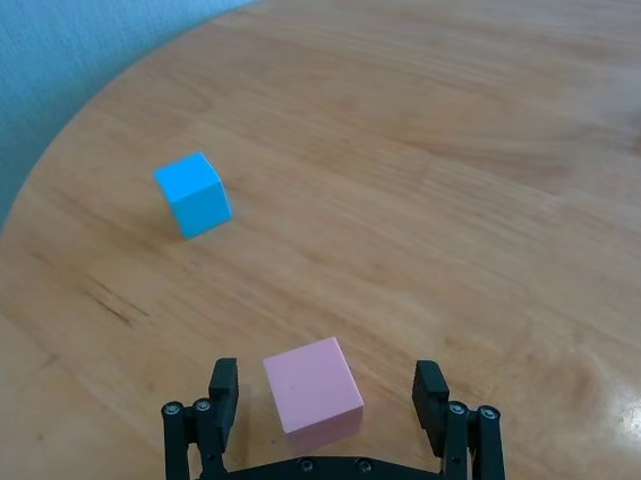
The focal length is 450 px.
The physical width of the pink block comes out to 3.0 centimeters.
